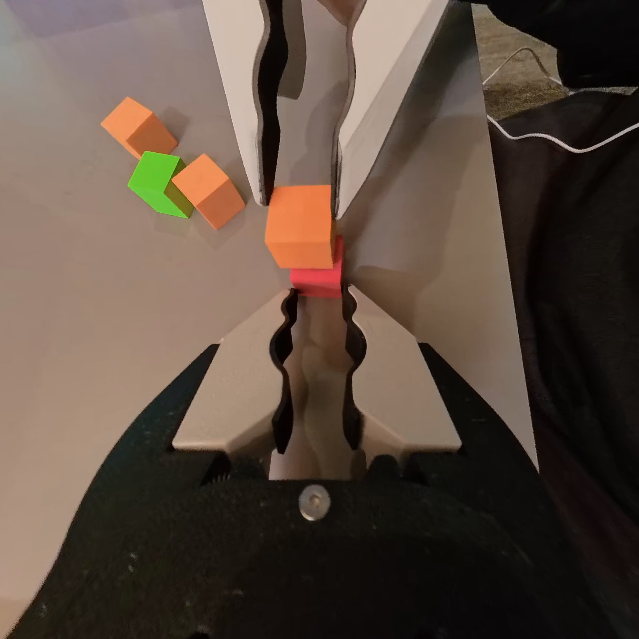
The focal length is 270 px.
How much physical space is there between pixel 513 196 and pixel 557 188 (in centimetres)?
2.7

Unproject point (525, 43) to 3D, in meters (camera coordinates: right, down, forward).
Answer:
(0.796, -1.064, 1.035)

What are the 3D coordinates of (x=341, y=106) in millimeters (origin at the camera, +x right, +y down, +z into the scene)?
(15, -146, 184)

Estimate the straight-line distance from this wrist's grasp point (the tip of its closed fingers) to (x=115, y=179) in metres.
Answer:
0.17

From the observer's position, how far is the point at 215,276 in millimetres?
167

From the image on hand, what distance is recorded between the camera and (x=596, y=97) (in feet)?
0.72

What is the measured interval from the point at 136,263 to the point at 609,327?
0.28 meters

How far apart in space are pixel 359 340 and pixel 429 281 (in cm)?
7.5

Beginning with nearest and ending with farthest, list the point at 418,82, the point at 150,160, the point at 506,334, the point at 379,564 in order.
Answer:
the point at 379,564, the point at 506,334, the point at 150,160, the point at 418,82

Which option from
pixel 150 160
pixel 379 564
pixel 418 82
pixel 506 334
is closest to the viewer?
pixel 379 564

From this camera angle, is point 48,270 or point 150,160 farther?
point 48,270

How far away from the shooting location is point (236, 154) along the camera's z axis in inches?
7.28

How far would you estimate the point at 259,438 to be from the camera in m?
0.07

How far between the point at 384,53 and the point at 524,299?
0.599 ft

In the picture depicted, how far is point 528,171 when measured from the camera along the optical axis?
0.21 meters

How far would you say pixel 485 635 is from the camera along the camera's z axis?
0.121 ft

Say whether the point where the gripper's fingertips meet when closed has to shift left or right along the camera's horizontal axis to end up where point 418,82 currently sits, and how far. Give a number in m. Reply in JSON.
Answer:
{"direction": "right", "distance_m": 0.067}

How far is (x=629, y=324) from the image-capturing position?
0.14 metres

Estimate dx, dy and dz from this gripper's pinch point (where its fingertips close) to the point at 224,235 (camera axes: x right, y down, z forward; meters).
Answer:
(-0.061, -0.039, 0.019)

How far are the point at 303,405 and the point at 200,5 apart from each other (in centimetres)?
32.8

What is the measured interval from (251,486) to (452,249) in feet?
0.50

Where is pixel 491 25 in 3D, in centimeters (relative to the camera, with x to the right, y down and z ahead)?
(69.5, -119.3, 108.7)

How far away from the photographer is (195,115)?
197 millimetres

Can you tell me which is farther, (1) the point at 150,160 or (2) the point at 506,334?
(1) the point at 150,160

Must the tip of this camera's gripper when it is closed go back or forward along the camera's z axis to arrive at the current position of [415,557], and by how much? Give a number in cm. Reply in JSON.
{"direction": "back", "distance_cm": 10.9}

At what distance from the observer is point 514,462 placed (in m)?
0.06

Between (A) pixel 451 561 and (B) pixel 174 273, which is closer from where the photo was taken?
(A) pixel 451 561
